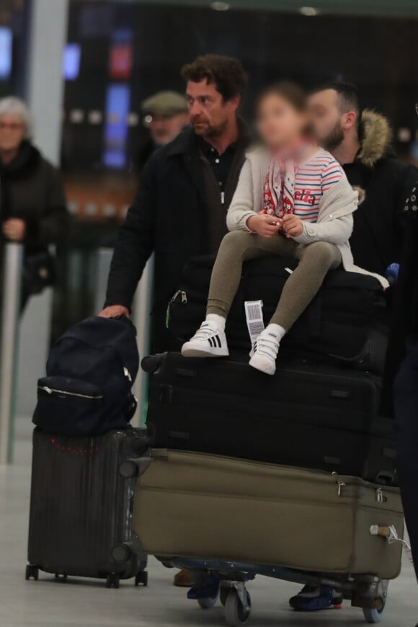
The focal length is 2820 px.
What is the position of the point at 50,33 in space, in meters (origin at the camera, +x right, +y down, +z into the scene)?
(-1.24, -2.19, 22.08)

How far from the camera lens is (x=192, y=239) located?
394 inches

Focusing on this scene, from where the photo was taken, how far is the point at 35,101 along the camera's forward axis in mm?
22125

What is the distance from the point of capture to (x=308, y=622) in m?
8.63

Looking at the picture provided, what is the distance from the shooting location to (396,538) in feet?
27.3

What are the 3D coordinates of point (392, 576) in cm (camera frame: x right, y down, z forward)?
(55, 79, 846)

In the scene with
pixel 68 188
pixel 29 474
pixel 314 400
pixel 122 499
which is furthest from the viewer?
pixel 68 188

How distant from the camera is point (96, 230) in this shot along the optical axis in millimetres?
22094

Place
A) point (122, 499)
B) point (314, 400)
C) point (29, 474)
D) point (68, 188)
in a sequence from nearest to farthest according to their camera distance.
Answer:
1. point (314, 400)
2. point (122, 499)
3. point (29, 474)
4. point (68, 188)

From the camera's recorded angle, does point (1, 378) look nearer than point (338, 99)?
No

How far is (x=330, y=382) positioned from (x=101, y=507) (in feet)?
5.68

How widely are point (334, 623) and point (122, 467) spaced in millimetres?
955

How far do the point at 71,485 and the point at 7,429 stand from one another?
658cm

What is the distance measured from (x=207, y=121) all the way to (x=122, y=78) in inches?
496

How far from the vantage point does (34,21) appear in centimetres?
2212

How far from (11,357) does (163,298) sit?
21.0ft

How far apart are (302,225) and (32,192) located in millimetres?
9065

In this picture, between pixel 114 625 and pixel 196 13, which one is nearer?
pixel 114 625

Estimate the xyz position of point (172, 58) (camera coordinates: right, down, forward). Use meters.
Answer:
(-0.29, -2.00, 22.16)

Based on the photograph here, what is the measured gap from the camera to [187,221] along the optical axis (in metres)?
10.0

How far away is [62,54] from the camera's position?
22.1 metres

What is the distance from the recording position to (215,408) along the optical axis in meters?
8.17

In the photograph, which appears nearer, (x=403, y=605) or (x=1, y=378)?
(x=403, y=605)
